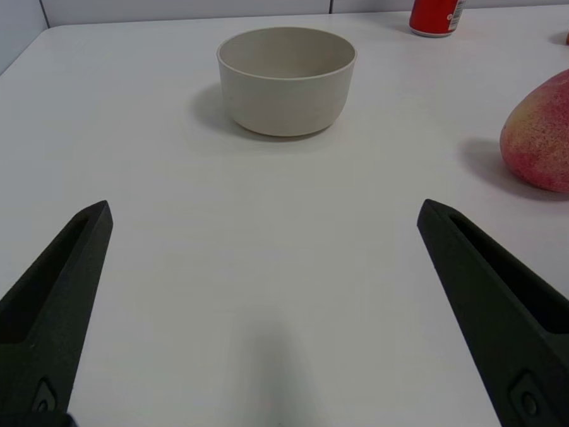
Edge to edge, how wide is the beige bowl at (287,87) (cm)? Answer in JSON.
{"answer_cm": 10.0}

